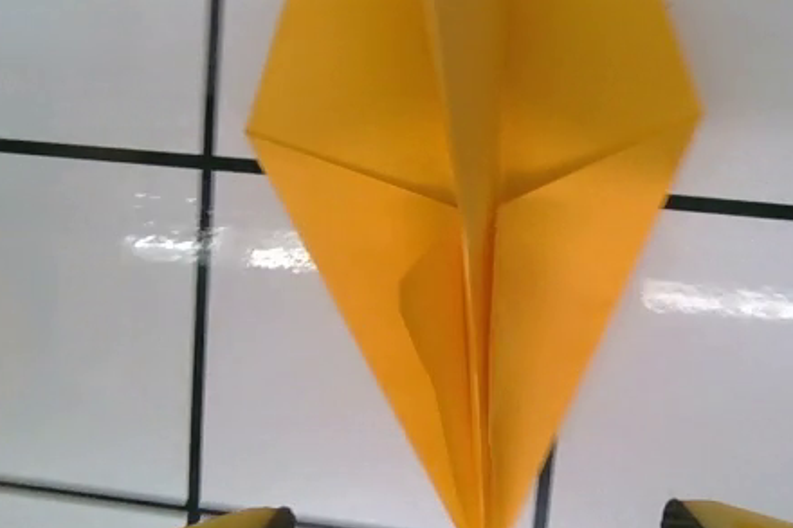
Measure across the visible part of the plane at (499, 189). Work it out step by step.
Actual span ≈ 10.2 cm
Opposite edges: (250, 112), (648, 236)
Apparent span = √((648 − 250)² + (236 − 112)²) = 417 px
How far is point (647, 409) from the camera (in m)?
0.190
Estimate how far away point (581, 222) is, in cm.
16.8
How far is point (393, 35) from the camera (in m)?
0.173
